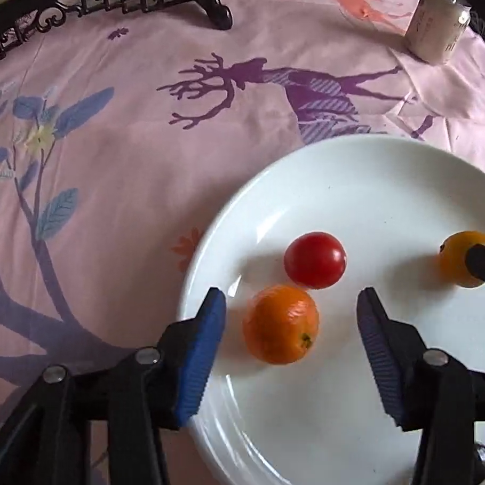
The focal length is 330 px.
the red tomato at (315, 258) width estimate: 3.1 centimeters
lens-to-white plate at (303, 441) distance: 13.7 centimeters
